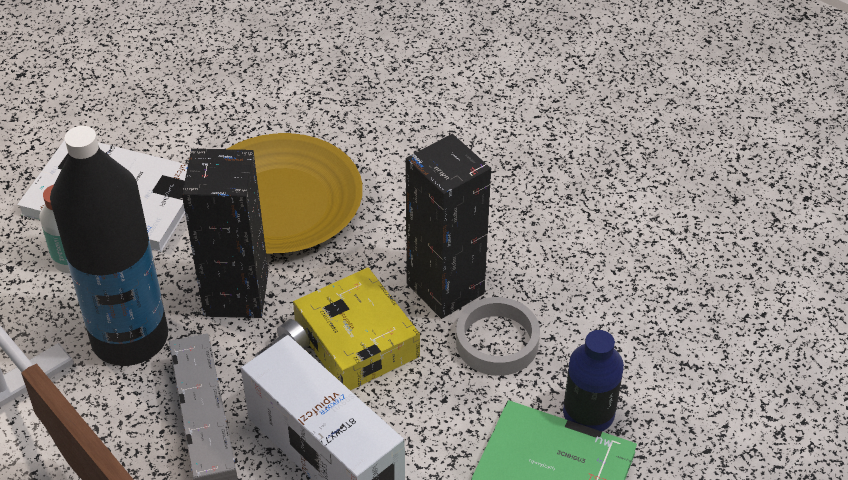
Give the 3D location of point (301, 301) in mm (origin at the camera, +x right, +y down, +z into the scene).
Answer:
(-137, 69, 1564)

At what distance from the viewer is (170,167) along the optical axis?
5.715ft

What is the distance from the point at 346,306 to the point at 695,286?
41.3 cm

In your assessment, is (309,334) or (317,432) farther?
(309,334)

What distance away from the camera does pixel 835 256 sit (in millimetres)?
1671

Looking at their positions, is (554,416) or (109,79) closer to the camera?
(554,416)

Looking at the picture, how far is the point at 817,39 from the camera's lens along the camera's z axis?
1941 mm

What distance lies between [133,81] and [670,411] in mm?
850

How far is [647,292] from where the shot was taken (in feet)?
5.354

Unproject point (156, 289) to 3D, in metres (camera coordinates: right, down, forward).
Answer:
(-0.291, 0.054, 1.519)

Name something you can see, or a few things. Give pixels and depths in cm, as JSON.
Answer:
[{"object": "bottle", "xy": [593, 382], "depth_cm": 143.4}]

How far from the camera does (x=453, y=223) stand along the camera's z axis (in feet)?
4.906

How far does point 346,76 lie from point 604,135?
0.358 meters

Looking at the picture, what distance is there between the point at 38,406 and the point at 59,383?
197mm

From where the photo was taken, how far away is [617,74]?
189.0cm

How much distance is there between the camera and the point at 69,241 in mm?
1416

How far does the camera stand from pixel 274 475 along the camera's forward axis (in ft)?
4.798

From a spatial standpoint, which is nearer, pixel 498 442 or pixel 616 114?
pixel 498 442
